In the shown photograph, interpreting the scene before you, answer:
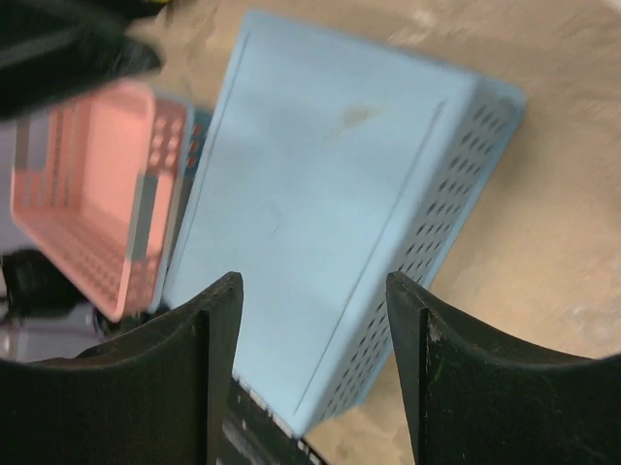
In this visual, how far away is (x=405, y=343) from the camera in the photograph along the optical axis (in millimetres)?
116

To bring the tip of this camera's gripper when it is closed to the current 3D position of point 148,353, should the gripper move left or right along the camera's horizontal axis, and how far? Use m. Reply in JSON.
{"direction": "left", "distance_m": 0.031}

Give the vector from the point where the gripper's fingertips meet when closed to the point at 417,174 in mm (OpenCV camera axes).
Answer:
(58, -51, 65)

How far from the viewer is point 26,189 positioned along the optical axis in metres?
0.493

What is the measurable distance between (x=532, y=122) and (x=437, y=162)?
9.4 cm

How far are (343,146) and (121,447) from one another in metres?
0.205

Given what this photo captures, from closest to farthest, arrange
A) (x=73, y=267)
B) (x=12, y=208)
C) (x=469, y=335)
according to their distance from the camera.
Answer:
(x=469, y=335) → (x=73, y=267) → (x=12, y=208)

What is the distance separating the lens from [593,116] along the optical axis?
23.1cm

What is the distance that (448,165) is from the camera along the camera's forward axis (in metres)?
0.216

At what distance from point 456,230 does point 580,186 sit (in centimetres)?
8.1

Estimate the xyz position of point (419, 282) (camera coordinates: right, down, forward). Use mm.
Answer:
(77, 34, 287)

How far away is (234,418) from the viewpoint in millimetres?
436

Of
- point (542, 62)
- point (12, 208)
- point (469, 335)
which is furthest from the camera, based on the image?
point (12, 208)

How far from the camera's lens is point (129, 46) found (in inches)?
6.76

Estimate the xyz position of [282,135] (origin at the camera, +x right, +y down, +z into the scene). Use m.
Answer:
(-0.024, -0.072, 0.267)

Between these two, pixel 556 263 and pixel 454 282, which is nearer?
pixel 556 263

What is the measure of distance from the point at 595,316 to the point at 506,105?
0.144 metres

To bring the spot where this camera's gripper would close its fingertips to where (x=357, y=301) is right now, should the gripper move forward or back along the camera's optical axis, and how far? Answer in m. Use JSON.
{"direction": "forward", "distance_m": 0.092}

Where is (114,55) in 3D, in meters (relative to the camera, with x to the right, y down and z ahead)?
(-0.092, -0.083, 0.171)

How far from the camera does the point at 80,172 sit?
0.533 m

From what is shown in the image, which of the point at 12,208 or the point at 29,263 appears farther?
the point at 12,208

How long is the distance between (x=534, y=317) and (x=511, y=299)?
1.8 cm

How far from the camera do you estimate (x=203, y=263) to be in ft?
1.080

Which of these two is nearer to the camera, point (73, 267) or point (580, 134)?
point (580, 134)

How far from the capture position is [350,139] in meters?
0.236

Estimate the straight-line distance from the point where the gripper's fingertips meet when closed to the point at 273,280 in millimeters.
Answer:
137

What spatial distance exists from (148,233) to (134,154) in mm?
208
